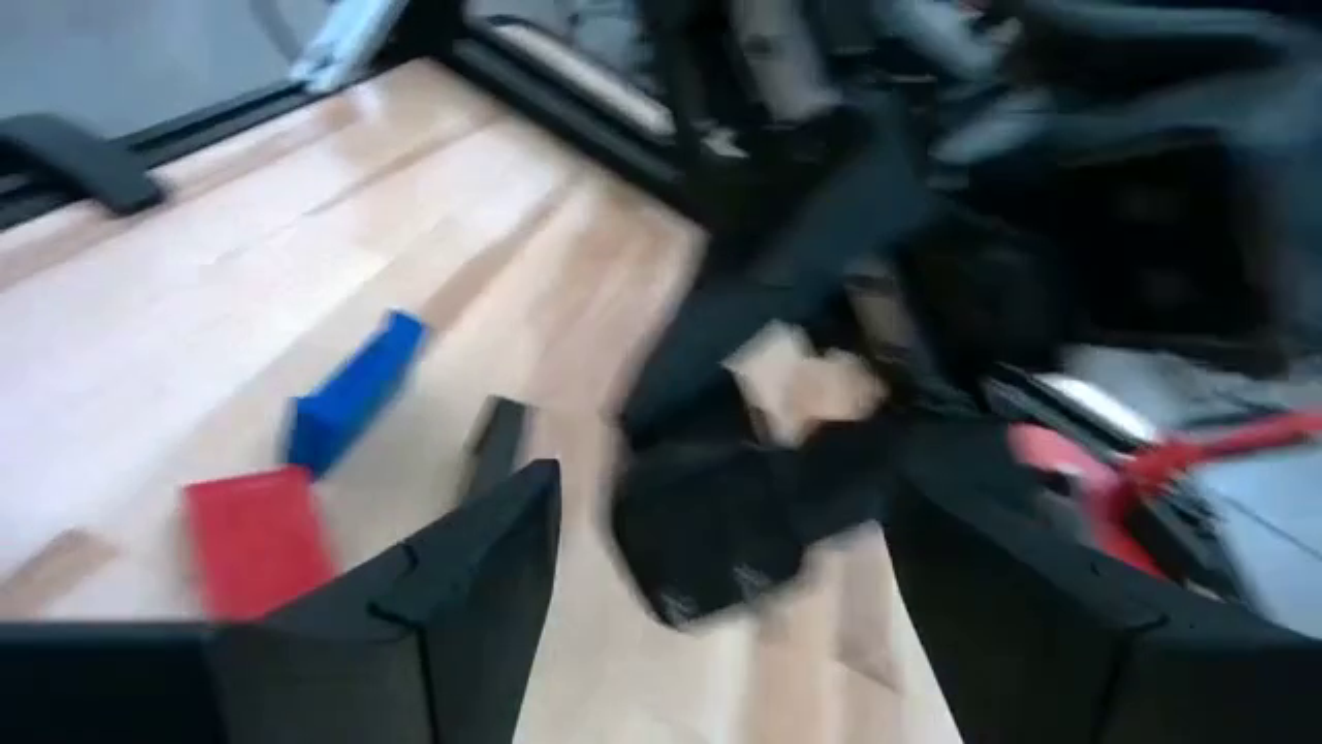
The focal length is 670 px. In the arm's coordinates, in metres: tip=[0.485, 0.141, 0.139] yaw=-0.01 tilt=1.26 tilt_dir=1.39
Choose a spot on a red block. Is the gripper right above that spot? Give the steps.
Red block: at (255, 525)
Spot straight below the gripper: (648, 575)
Gap right in the picture ≈ -0.081 m
Gap up in the picture ≈ 0.052 m
Picture right, in the arm's axes = (cos(yaw), sin(yaw)) = (cos(-0.01), sin(-0.01)) = (1.000, -0.010)
Picture up, in the arm's axes = (-sin(yaw), cos(yaw)) = (0.010, 1.000)
Move = gap right × picture right + gap up × picture up = -0.081 × (1.000, -0.010) + 0.052 × (0.010, 1.000) = (-0.080, 0.053) m
Target = tip + move = (0.485, 0.141) + (-0.080, 0.053) = (0.405, 0.194) m
Length of the move = √((-0.080)² + 0.053²) = 0.096 m
Lined up (within 0.02 m)? 0.096 ≥ 0.02, so no
